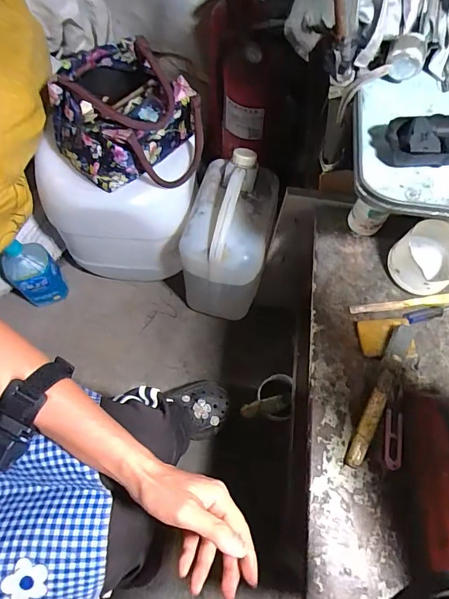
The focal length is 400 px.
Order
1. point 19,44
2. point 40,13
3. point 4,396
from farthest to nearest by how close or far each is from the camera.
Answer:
point 40,13, point 19,44, point 4,396

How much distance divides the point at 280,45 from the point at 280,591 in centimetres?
99.0

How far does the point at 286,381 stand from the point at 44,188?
597 mm

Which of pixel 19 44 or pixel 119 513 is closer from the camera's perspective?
pixel 119 513

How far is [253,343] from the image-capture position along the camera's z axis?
2.999ft

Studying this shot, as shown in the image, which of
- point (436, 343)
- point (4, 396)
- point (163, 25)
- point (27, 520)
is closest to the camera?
point (4, 396)

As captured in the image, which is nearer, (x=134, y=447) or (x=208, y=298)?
(x=134, y=447)

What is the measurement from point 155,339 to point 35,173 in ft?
1.341

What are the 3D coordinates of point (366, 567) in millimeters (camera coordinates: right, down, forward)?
(155, 293, 441)

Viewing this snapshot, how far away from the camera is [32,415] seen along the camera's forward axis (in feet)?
1.177

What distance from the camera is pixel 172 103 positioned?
0.639m

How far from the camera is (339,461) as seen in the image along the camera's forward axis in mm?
479

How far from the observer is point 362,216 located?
22.28 inches

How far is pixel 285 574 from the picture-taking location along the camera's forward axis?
0.716m

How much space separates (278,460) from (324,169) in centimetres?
53.8

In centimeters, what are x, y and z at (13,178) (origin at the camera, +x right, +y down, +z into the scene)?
(-33.5, -19.2, 64.2)

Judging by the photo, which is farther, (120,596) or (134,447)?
(120,596)

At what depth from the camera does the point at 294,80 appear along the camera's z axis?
0.770 metres

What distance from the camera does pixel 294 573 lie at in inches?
27.46

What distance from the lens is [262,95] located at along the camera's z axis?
85.3cm

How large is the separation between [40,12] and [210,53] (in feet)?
1.130

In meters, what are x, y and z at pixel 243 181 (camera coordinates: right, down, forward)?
(0.035, -0.216, 0.742)

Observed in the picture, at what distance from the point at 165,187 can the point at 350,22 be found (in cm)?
37.0
